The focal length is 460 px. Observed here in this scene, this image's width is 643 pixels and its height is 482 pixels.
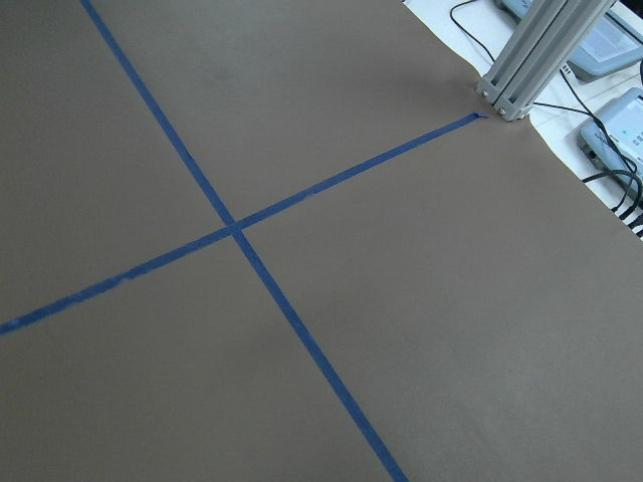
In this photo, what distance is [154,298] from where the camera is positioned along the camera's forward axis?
1.252 ft

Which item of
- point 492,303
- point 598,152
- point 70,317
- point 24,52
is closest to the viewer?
point 70,317

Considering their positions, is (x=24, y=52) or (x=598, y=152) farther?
(x=598, y=152)

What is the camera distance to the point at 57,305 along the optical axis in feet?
1.190

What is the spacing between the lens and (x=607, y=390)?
42.9 centimetres

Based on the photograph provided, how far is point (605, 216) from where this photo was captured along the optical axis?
1.775ft

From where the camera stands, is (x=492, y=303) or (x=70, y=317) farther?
(x=492, y=303)

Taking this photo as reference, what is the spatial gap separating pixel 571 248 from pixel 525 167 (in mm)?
110

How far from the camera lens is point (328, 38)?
59.5 cm

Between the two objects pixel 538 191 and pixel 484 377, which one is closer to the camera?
pixel 484 377

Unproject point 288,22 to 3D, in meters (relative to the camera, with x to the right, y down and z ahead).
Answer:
(-0.043, -0.278, 0.595)

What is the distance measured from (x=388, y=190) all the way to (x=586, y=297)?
0.231m

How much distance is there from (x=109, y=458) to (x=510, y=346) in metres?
0.344

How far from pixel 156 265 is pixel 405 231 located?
0.784 feet

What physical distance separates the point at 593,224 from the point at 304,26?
16.72 inches

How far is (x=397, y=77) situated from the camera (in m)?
0.585

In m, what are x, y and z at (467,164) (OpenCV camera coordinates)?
(0.167, -0.087, 0.535)

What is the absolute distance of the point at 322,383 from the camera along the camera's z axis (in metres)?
0.377

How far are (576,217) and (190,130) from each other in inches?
17.20

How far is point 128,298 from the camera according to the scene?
377 millimetres

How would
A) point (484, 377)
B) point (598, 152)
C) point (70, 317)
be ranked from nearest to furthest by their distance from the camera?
point (70, 317) < point (484, 377) < point (598, 152)

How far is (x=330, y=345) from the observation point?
0.394m

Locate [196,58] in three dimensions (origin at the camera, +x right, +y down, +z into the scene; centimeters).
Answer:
(-14.3, -20.5, 52.8)
